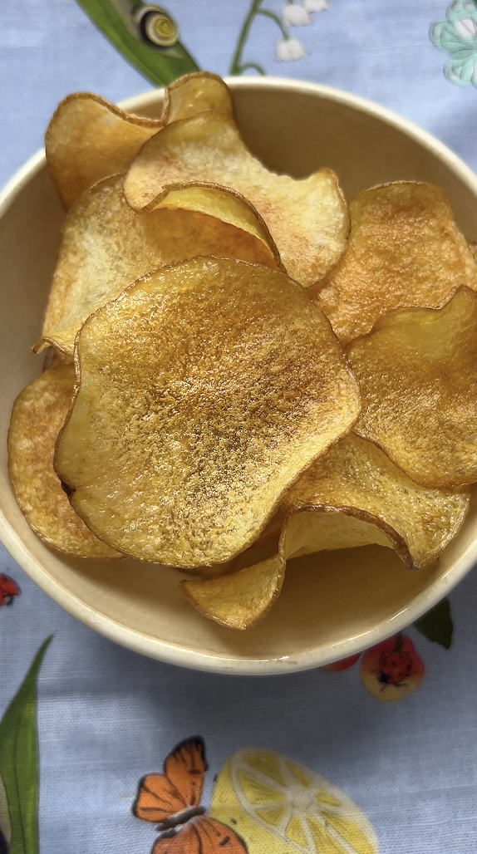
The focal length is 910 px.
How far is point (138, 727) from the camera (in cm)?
22.7
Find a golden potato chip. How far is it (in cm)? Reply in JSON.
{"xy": [201, 409], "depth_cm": 18.6}
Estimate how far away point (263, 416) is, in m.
0.186
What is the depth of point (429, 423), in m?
0.194
